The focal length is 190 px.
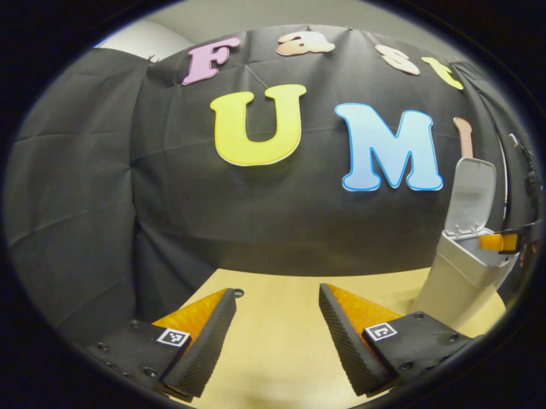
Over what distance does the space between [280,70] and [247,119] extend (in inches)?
10.31

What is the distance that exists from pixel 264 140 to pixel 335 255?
0.495 m

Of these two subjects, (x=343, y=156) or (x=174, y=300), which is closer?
(x=343, y=156)

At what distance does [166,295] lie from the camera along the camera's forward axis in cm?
80.0

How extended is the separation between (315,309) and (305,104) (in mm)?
731

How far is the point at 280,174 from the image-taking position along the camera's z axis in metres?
0.559

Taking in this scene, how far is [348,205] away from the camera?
0.533m

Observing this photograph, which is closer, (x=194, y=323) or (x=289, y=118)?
(x=194, y=323)

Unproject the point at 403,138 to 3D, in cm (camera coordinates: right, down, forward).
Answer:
(42.7, -24.9, 44.5)

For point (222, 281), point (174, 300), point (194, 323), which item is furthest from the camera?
point (174, 300)

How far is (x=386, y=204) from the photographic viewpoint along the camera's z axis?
19.96 inches

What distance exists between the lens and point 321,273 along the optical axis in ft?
1.962

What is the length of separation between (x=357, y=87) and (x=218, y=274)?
0.955 m

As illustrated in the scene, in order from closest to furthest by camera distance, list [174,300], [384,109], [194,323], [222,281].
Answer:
1. [194,323]
2. [384,109]
3. [222,281]
4. [174,300]

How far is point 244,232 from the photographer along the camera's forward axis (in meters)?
0.621

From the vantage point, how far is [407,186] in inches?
18.63

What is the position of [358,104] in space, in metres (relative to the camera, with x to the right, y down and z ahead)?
(0.279, -0.374, 0.461)

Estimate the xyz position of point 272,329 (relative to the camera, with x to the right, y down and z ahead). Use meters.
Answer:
(-0.002, 0.382, 0.382)

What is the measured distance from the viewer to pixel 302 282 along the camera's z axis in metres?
0.601

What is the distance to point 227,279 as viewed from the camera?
629 millimetres

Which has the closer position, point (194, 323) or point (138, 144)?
point (194, 323)

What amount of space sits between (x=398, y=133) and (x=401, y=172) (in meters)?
0.152

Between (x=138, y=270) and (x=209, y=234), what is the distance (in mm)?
553
